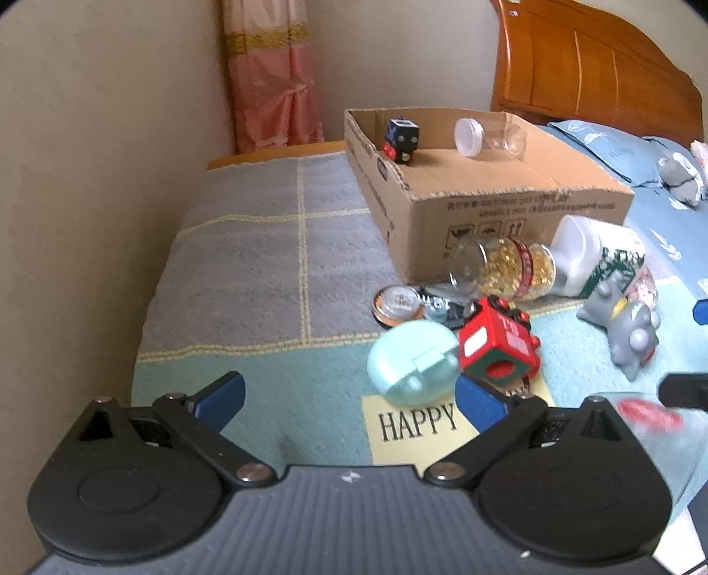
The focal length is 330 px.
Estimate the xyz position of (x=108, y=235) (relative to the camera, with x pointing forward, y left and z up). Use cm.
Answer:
(25.4, 23.5, 6.0)

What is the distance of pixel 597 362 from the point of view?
18.9 cm

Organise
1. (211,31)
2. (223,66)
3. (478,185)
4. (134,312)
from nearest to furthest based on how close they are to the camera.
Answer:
1. (134,312)
2. (478,185)
3. (211,31)
4. (223,66)

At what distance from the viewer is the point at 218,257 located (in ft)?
0.883

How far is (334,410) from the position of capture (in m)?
0.179

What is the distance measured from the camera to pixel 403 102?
108.7cm

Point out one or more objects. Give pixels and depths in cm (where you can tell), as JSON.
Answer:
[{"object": "red cube toy", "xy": [498, 347], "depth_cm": 15.5}, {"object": "wooden headboard", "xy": [589, 67]}, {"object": "grey figurine", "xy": [626, 327], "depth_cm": 17.2}, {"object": "clear jar", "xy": [489, 134]}, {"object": "black cube toy", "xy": [402, 139], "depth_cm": 33.9}, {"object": "mint case", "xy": [414, 363], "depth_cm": 17.4}]

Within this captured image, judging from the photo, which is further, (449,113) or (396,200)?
(449,113)

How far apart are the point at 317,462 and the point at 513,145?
1.533 feet

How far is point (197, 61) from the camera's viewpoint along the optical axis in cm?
48.2

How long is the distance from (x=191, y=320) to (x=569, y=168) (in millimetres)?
421

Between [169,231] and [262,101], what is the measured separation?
1.825ft

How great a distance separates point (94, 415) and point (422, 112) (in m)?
0.446

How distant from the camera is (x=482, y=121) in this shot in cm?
39.3

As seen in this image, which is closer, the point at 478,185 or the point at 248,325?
the point at 248,325

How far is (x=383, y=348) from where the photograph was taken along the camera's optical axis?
183mm

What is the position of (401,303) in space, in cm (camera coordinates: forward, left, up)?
(22.0, -3.4, -0.4)

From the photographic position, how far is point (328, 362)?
201 mm
